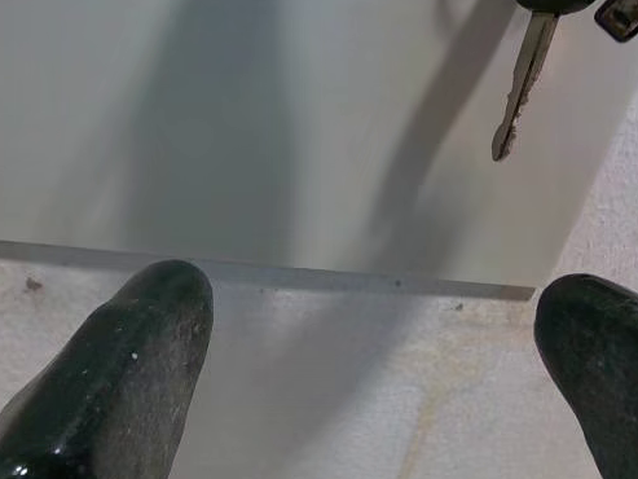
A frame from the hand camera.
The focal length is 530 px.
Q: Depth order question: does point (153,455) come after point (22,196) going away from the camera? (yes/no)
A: No
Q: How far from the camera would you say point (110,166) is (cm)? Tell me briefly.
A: Close to 16.9 cm.
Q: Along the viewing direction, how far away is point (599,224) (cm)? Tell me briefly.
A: 22.1 cm, roughly.
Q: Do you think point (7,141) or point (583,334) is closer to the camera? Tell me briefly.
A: I'd say point (583,334).
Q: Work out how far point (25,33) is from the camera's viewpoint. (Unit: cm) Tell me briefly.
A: Roughly 14.7 cm from the viewpoint.
